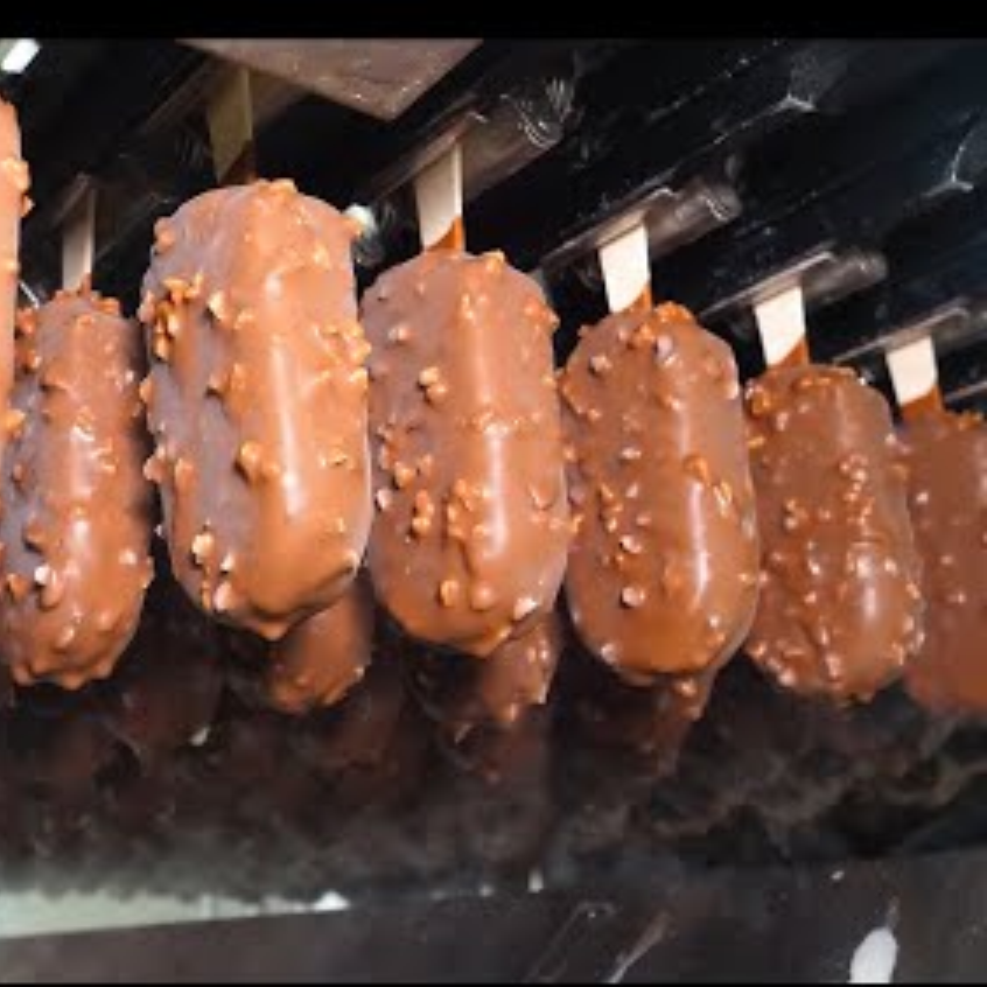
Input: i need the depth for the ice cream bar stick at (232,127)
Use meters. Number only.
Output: 0.483
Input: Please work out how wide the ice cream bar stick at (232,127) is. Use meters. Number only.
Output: 0.008
